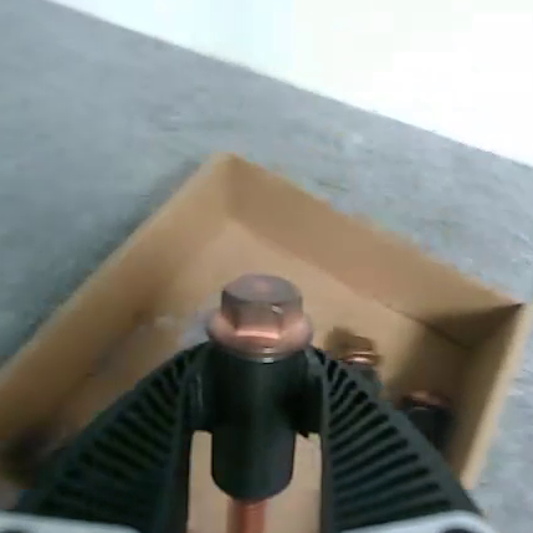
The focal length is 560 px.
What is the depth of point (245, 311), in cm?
11.1
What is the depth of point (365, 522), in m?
0.08
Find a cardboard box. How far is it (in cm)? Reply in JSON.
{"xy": [449, 334], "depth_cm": 26.7}
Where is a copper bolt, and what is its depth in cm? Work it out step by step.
Pixel: (261, 322)
Endpoints: (222, 300), (311, 335)
Apparent size = √((311 − 222)² + (335 − 300)²) = 96 px
Actual size ≈ 2.0 cm
Distance from the camera = focal length × actual size ÷ apparent size = 560 × 2.0 ÷ 96 = 11.7 cm
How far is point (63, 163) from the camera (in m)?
0.32
